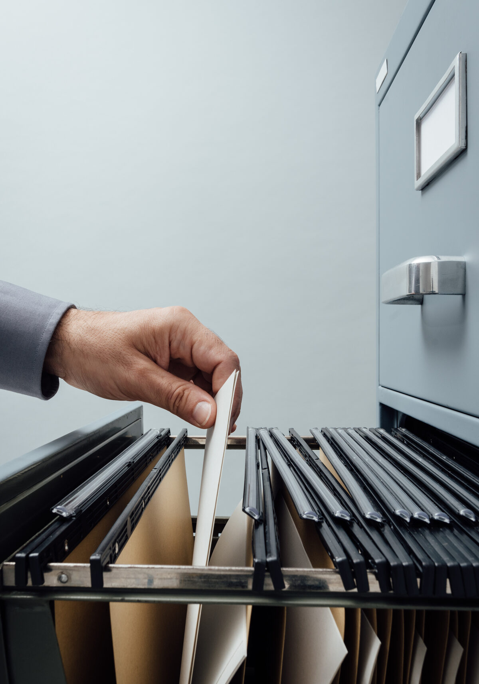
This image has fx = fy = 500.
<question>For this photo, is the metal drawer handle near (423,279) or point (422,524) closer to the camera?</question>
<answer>Point (422,524)</answer>
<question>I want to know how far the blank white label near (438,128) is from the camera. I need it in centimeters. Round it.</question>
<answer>38 cm</answer>
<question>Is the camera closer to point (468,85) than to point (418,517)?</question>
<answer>No</answer>
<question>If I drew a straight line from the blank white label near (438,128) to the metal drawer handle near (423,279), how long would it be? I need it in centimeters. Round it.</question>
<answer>12 cm</answer>
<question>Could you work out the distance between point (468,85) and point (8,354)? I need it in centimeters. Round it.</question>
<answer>41 cm</answer>
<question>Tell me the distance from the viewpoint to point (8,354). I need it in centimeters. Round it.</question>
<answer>44 cm</answer>
